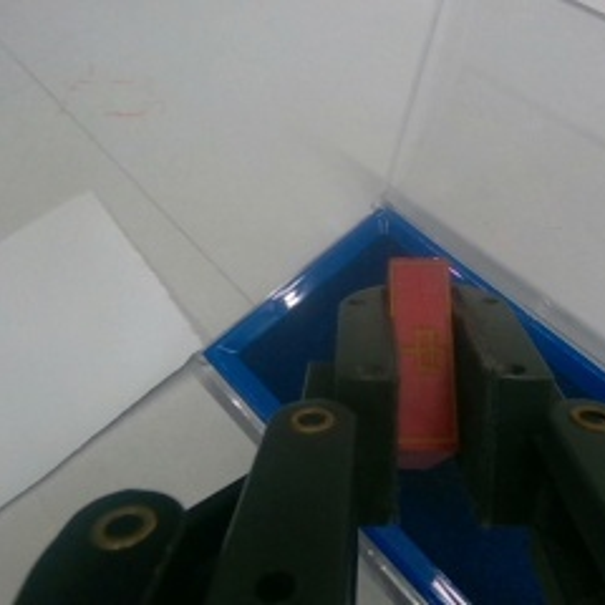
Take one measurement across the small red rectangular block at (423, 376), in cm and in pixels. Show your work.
True size: about 3.8 cm
Edges: (418, 259), (428, 468)
Size in the image = sqrt((428 - 418)^2 + (468 - 259)^2) = 209 px
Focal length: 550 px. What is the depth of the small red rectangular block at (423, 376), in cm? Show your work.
Distance = focal length * true size / size in the image = 550 * 3.8 / 209 = 10.0 cm
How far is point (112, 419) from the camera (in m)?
0.181
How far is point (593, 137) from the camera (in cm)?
23.1
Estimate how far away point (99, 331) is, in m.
0.198
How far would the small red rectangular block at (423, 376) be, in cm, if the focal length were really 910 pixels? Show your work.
Distance = focal length * true size / size in the image = 910 * 3.8 / 209 = 16.5 cm
